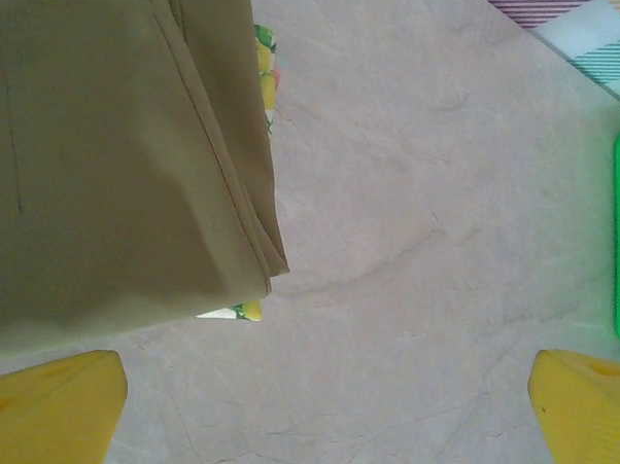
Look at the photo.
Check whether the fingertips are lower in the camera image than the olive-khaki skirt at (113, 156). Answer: Yes.
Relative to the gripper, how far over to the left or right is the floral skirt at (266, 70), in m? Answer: Close to 0.037 m left.
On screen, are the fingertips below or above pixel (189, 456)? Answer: The fingertips appear above pixel (189, 456) in the image.
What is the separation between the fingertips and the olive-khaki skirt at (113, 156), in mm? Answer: About 157 mm from the olive-khaki skirt at (113, 156).
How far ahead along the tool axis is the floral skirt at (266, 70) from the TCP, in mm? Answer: 209 mm from the fingertips.
